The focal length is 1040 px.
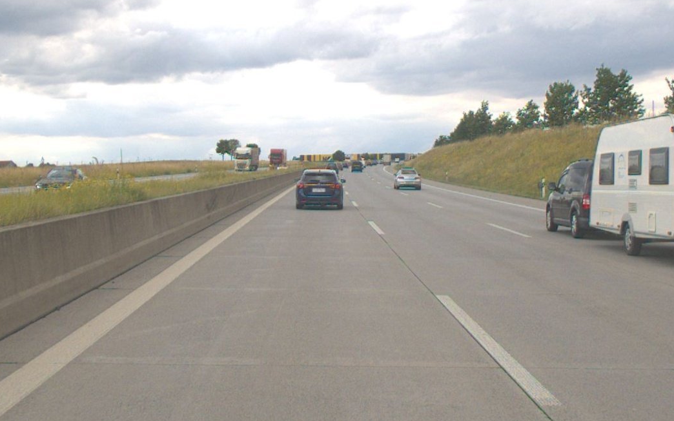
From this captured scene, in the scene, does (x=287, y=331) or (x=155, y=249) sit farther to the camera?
(x=155, y=249)

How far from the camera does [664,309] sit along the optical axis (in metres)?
11.9

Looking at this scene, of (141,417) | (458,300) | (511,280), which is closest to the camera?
(141,417)

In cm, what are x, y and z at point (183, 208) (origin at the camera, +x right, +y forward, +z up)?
(-334, 2279, 5)

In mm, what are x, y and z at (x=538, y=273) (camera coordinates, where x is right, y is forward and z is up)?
(3059, 15923, -908)

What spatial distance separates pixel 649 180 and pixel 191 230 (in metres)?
10.1

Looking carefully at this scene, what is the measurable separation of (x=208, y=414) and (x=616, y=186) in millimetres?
15566

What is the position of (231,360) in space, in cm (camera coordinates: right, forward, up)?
(-85, 849, -115)

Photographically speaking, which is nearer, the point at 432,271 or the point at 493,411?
the point at 493,411

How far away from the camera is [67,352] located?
8737 millimetres

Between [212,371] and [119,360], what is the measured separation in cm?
87

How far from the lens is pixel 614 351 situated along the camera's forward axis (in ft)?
29.6

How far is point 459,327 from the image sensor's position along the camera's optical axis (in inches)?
410

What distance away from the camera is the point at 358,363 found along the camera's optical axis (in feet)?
27.3

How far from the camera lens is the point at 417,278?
1483cm

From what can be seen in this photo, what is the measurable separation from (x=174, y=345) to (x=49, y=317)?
2.14 metres

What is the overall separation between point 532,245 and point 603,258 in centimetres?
297

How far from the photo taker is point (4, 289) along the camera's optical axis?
9727 millimetres

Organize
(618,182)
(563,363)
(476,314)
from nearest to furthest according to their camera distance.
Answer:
(563,363) → (476,314) → (618,182)

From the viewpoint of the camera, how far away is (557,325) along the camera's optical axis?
1047 centimetres

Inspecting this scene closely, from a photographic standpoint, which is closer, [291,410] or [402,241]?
[291,410]

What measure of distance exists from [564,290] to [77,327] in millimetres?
6586

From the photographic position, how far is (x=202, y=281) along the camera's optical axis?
1419cm
